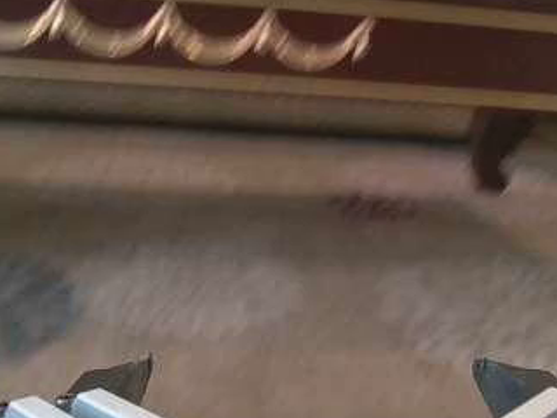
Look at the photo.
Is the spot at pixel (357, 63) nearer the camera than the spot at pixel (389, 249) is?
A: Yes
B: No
A
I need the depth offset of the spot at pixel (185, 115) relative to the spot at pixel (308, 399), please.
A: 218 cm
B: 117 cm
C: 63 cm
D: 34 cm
B
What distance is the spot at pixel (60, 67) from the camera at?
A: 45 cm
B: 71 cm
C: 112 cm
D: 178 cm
B
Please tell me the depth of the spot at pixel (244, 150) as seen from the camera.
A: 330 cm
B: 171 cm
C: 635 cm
B
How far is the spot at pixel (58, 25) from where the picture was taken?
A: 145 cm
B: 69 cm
B
